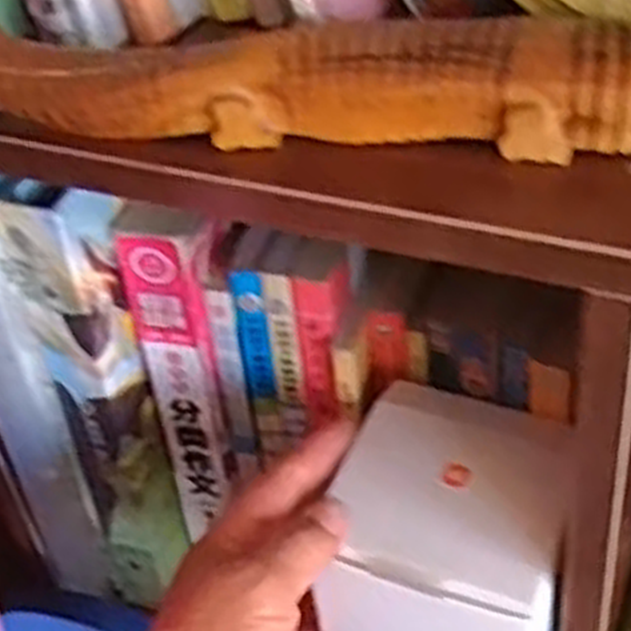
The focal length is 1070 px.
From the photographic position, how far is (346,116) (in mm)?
336

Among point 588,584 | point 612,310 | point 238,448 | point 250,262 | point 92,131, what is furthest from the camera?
point 238,448

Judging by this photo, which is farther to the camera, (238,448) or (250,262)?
(238,448)

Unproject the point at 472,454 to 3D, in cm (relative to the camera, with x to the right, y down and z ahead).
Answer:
(6.6, 5.8, 44.6)

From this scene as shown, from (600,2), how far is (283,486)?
0.22 m

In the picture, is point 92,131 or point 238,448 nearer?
point 92,131

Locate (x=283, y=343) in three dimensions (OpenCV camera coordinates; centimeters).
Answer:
(-1.4, 1.3, 49.0)

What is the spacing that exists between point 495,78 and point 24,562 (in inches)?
15.12

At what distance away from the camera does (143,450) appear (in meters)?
0.53

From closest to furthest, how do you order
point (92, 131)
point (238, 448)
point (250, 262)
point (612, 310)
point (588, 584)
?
1. point (612, 310)
2. point (92, 131)
3. point (588, 584)
4. point (250, 262)
5. point (238, 448)

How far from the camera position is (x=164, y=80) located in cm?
34.4

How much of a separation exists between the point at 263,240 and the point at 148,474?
149 millimetres

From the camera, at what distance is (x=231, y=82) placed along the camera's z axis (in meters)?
0.34

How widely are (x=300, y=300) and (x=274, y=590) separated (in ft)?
0.43

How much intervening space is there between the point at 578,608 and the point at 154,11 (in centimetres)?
27.7

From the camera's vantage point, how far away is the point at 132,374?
1.655ft

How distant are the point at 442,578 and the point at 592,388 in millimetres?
118

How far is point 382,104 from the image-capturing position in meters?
0.33

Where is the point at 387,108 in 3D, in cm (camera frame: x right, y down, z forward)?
(2.3, -6.5, 33.2)

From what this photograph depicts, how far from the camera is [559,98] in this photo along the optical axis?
315mm

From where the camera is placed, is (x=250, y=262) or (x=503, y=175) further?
(x=250, y=262)

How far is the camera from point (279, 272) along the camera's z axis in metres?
0.47

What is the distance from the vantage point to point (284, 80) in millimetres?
334
